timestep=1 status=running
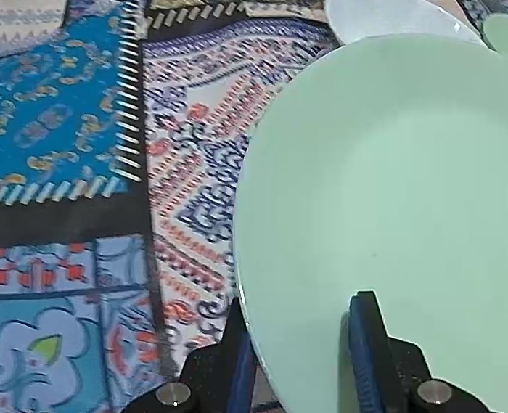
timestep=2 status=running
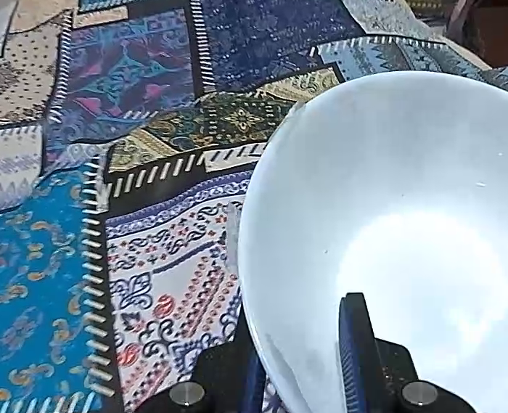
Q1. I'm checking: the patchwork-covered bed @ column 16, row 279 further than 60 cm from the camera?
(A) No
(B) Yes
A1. (A)

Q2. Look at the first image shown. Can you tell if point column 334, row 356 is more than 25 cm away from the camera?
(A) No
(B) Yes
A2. (A)

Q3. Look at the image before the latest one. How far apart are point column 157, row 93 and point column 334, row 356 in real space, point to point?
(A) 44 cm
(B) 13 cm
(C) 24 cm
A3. (C)

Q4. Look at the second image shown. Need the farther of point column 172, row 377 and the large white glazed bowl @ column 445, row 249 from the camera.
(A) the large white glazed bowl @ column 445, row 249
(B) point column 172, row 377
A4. (B)

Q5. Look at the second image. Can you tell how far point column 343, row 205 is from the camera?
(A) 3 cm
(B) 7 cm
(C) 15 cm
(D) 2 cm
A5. (C)

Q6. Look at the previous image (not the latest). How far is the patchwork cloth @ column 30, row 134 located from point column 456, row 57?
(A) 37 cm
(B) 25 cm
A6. (B)

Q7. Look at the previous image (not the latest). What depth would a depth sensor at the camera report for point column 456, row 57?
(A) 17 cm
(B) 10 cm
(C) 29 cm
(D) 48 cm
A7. (A)

